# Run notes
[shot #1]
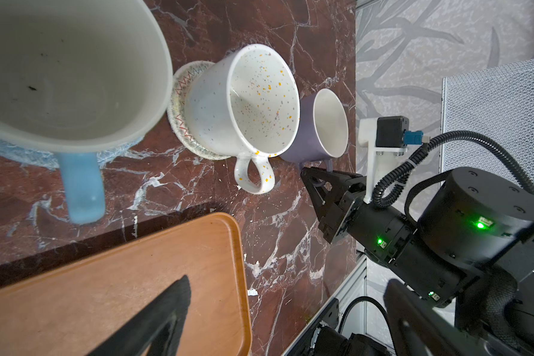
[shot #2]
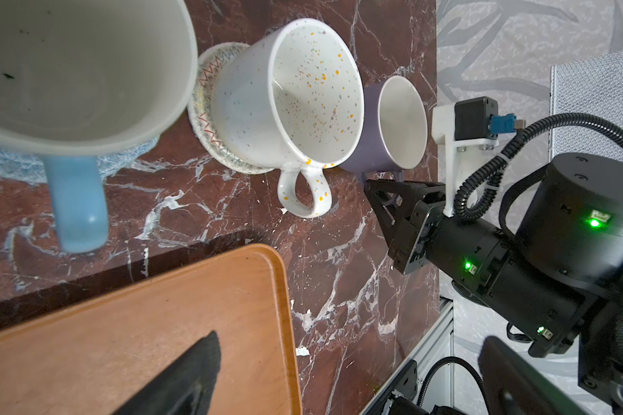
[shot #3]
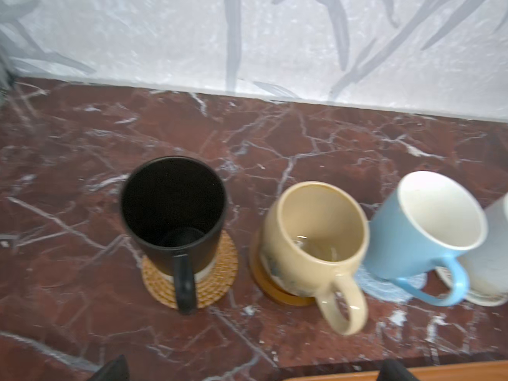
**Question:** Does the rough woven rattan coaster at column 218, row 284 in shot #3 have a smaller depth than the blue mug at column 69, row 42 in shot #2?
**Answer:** No

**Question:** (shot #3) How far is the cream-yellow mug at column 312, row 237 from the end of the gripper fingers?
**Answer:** 23.2 cm

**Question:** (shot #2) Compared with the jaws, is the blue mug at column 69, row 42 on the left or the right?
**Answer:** Left

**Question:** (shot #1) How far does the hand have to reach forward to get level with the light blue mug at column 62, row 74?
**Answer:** 11.0 cm

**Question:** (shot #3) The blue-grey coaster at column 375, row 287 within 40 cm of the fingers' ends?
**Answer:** Yes

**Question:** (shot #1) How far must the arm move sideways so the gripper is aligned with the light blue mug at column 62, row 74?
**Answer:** Left: 16.9 cm

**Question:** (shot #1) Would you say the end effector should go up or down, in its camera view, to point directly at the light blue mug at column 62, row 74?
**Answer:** Up

